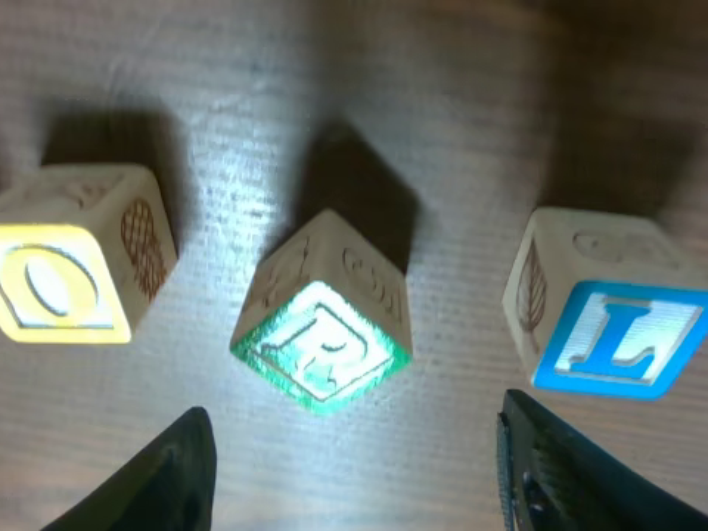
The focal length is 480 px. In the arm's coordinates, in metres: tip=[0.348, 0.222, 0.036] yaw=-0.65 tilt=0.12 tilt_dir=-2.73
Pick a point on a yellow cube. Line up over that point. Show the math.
Yellow cube: pixel (68, 252)
Going straight down, the gripper lands at: (346, 386)
Error right in the image ≈ -0.055 m
Error up in the image ≈ 0.032 m
Image right, in the arm's axes = (cos(yaw), sin(yaw)) = (cos(-0.65), sin(-0.65)) = (0.796, -0.605)
Image up, in the arm's axes = (-sin(yaw), cos(yaw)) = (0.605, 0.796)
Move = error right × image right + error up × image up = -0.055 × (0.796, -0.605) + 0.032 × (0.605, 0.796) = (-0.024, 0.059) m
Goal = tip + move = (0.348, 0.222) + (-0.024, 0.059) = (0.324, 0.281) m
Distance to move = √((-0.024)² + 0.059²) = 0.064 m
Lined up already (within 0.02 m)? 0.064 ≥ 0.02, so no
